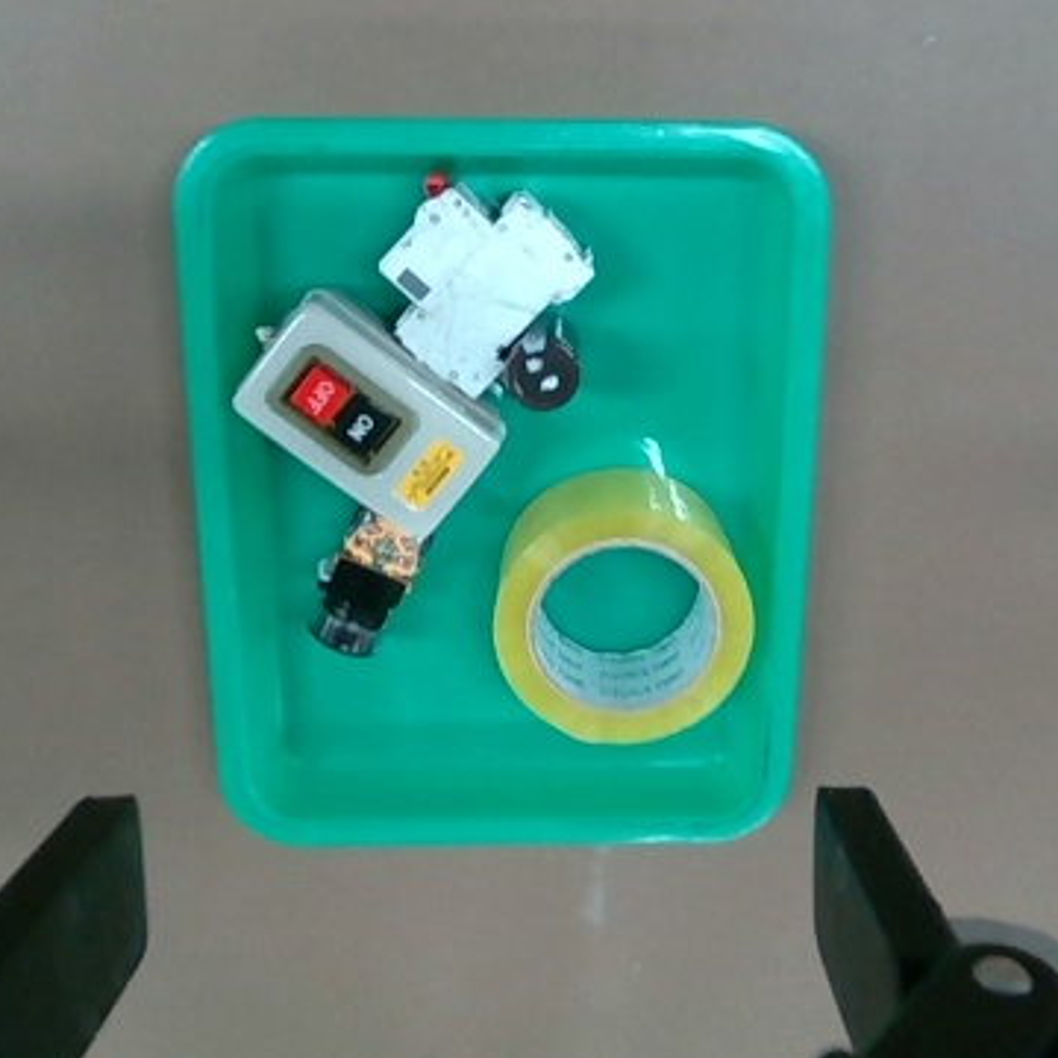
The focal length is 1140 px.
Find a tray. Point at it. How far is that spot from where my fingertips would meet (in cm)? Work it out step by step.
Where the fingertips would meet: pixel (484, 813), depth: about 16.4 cm
Tray: pixel (407, 745), depth: about 55.0 cm
Ahead = object depth - fingertip depth = 55.0 - 16.4 = 38.6 cm
Right of the fingertips: about -6.2 cm
Down from the fingertips: about 11.3 cm
Distance = sqrt(ahead^2 + right^2 + down^2) = sqrt(38.6^2 + (-6.2)^2 + 11.3^2) = 40.7 cm
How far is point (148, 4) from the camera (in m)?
0.457
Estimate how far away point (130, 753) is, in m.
0.549
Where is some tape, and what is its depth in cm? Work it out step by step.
Pixel: (601, 695)
Edge pixels: (624, 471), (624, 742)
Apparent size = 742 - 471 = 271 px
Real size: about 11.8 cm
Depth = focal length * real size / apparent size = 1140 * 11.8 / 271 = 49.6 cm
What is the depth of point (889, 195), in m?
0.485
